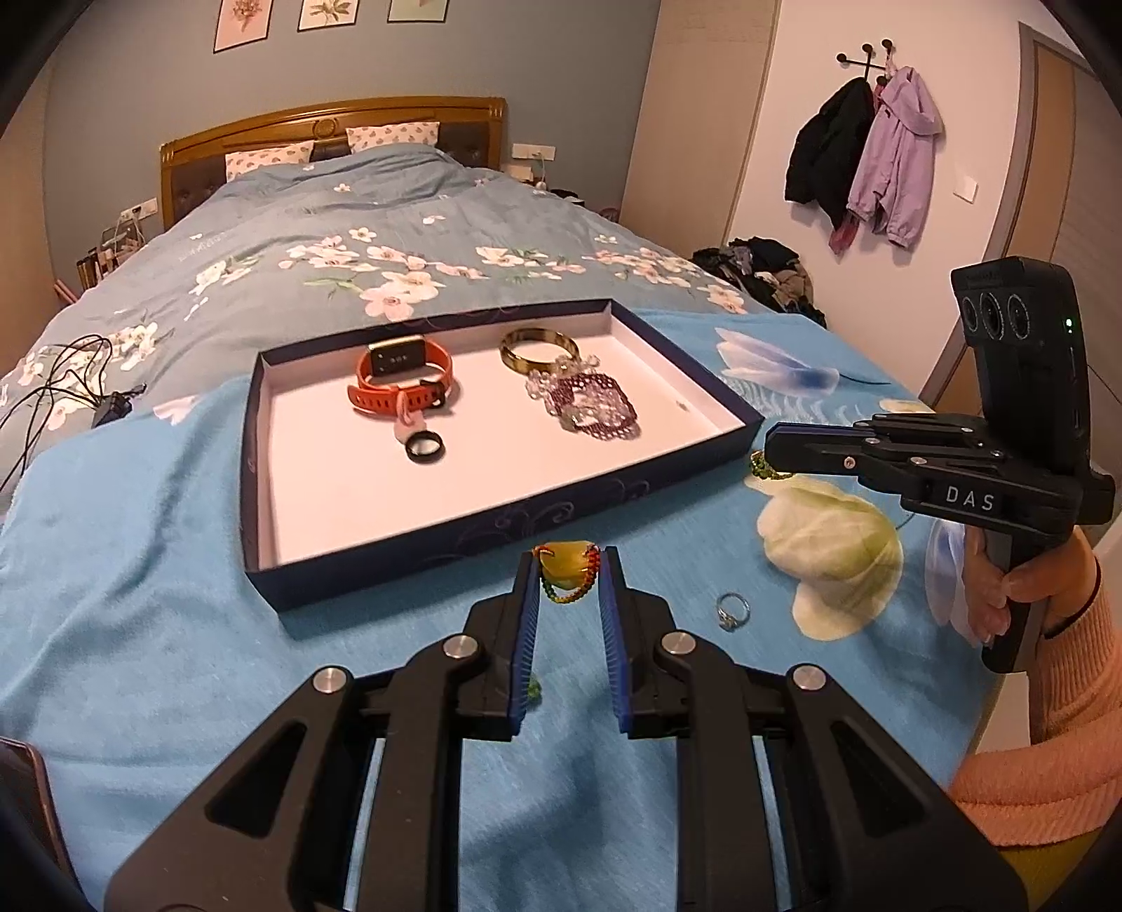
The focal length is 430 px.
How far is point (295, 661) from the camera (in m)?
0.135
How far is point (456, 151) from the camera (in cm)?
167.9
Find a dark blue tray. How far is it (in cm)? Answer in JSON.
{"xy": [490, 523], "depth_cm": 18.1}
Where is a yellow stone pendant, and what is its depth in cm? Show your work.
Pixel: (564, 563)
Endpoints: (563, 541), (579, 598)
Size in the image = √((579 − 563)² + (598 − 541)²) = 59 px
Actual size ≈ 1.8 cm
Depth = focal length × actual size / size in the image = 430 × 1.8 / 59 = 13.1 cm
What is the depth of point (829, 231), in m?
1.334
